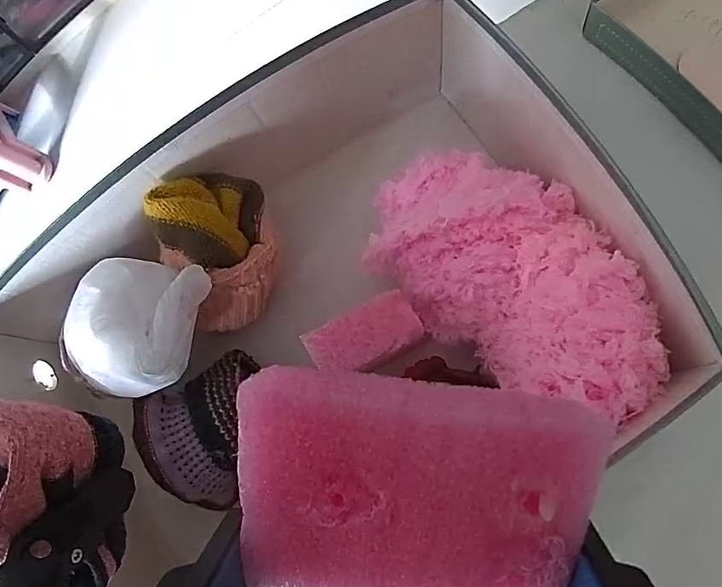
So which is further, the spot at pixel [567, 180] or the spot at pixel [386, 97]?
The spot at pixel [386, 97].

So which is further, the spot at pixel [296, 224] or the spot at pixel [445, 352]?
The spot at pixel [296, 224].

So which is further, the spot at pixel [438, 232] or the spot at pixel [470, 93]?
The spot at pixel [470, 93].

